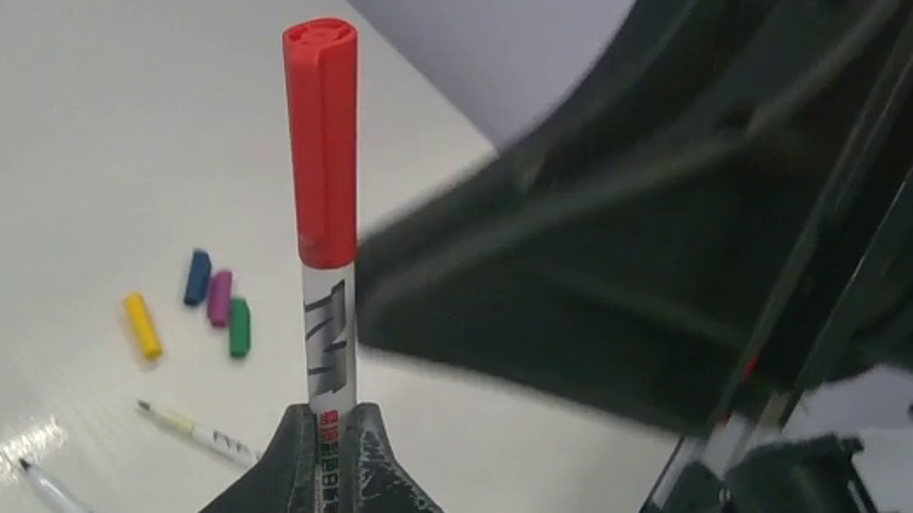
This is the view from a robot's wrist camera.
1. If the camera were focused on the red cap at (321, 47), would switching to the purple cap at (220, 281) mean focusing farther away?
yes
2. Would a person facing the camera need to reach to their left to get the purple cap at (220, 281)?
no
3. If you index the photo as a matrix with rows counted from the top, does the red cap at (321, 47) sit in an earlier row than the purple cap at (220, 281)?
yes
